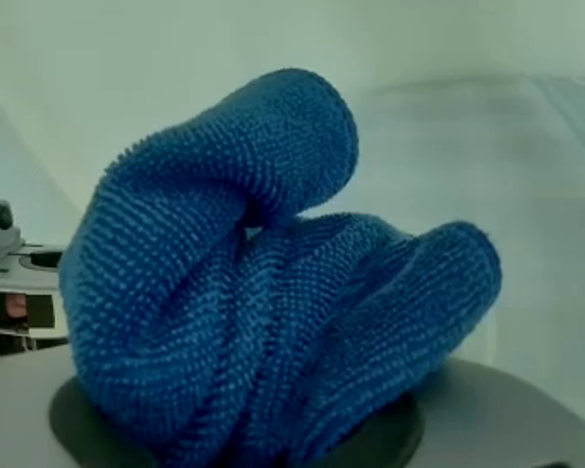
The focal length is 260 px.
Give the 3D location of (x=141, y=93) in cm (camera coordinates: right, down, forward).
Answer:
(-44.2, -41.4, 61.0)

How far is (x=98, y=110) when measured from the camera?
70.4 centimetres

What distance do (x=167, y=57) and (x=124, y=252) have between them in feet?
2.342

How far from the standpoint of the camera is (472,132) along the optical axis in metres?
0.283

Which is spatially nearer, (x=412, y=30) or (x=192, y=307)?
(x=192, y=307)

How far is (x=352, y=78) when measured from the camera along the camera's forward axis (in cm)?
44.2

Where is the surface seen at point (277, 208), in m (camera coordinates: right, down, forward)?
(-0.003, -0.006, 0.058)

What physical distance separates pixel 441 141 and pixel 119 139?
967 mm

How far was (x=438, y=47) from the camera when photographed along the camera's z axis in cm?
34.1

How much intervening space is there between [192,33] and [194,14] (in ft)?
0.153

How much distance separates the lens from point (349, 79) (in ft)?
1.466

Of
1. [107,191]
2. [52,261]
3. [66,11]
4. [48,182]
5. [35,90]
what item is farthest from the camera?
[48,182]

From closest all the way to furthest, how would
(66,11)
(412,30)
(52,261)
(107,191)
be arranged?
(107,191), (52,261), (412,30), (66,11)

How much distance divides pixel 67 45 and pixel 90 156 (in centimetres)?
49.7

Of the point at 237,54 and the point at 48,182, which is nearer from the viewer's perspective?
the point at 237,54

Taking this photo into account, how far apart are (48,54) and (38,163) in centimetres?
79.3

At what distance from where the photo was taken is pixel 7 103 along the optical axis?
794 mm

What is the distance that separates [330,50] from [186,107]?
41.7cm

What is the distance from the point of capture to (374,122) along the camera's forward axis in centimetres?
36.7

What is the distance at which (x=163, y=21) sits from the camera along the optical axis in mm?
445

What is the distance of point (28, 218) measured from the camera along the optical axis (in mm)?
1098

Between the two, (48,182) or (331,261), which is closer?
(331,261)

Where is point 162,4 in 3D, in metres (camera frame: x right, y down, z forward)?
(-0.288, -0.539, 0.411)
